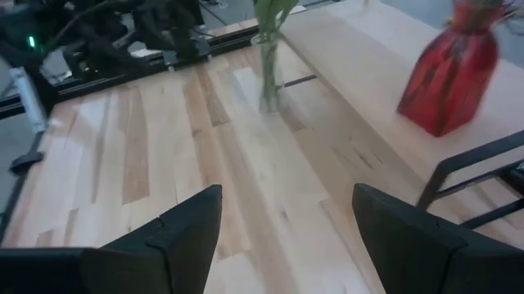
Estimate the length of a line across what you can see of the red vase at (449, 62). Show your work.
True span ≈ 5.8 cm
Edge pixels: (423, 51), (489, 79)
Span in pixels = √((489 - 423)² + (79 - 51)²) = 72 px
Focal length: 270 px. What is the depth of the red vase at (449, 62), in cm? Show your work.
Distance from the camera = focal length × true span / span in pixels = 270 × 5.8 / 72 = 21.8 cm
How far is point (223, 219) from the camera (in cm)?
38.5
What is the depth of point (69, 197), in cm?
45.2
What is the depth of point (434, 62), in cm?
22.6
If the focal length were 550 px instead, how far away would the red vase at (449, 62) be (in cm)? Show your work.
Distance from the camera = focal length × true span / span in pixels = 550 × 5.8 / 72 = 44.3 cm
